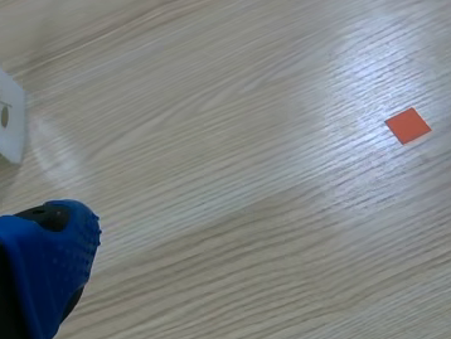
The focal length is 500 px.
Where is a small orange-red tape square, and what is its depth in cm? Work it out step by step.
Position in the image: (408, 125)
Opposite edges: (393, 133), (422, 118)
Size in the image = sqrt((422 - 393)^2 + (133 - 118)^2) = 33 px
Physical size: about 2.0 cm
Depth = focal length * physical size / size in the image = 500 * 2.0 / 33 = 30.3 cm
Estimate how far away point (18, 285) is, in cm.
8.6
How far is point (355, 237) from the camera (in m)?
0.288
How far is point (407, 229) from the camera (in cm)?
28.4
